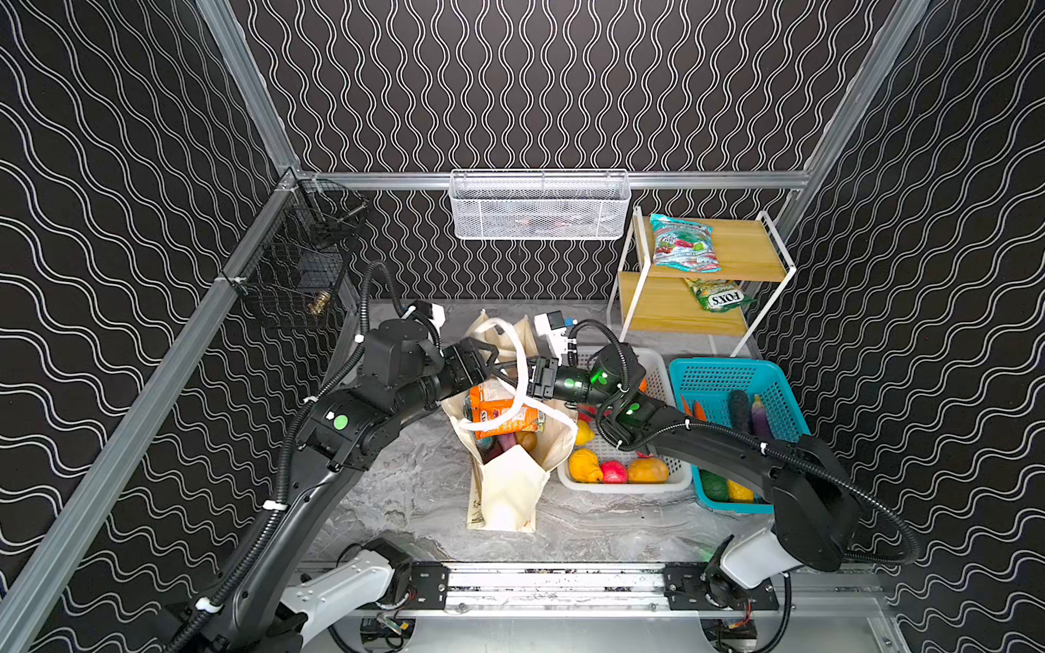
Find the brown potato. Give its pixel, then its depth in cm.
(528, 439), 85.7 cm
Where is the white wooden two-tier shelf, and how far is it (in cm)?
(699, 303), 99.2 cm
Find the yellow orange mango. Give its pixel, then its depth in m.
(640, 470), 0.843 m
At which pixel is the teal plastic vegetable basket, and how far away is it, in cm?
(701, 388), 101.1 cm
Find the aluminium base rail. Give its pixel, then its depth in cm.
(571, 589), 77.1 cm
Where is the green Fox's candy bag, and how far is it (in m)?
(718, 295), 0.978 m
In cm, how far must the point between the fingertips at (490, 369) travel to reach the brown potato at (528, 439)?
26.1
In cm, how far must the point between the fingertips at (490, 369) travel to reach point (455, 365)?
10.8
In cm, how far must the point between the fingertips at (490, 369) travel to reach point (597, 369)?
17.9
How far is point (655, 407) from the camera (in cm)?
61.5
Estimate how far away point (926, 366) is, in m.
0.661
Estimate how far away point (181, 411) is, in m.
0.639
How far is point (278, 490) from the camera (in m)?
0.408
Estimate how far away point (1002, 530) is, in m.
0.555
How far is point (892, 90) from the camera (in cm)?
75.3
